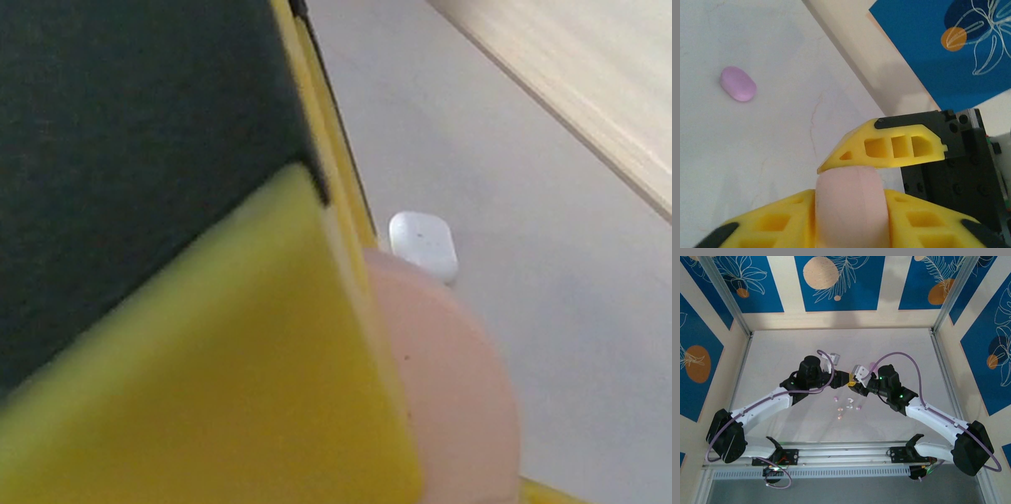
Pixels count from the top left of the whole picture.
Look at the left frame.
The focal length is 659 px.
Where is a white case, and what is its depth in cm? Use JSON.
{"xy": [424, 243], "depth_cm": 44.3}
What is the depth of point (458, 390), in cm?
7.3
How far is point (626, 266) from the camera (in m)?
0.507
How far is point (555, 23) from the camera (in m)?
0.648
